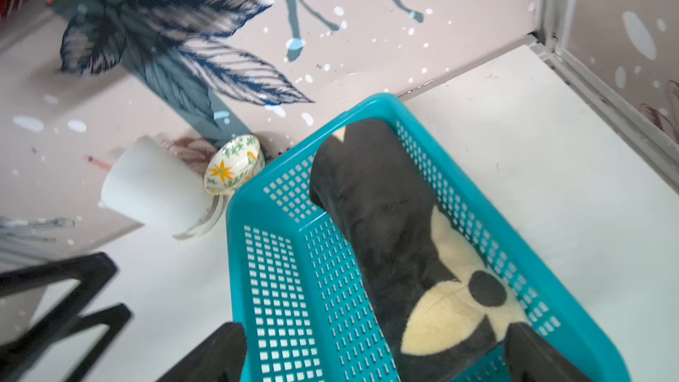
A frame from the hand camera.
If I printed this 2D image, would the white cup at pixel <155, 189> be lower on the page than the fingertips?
no

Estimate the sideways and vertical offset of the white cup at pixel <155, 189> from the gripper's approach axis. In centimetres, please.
left 32.1 centimetres, down 10.0 centimetres

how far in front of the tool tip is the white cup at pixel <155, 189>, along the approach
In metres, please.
about 0.290 metres

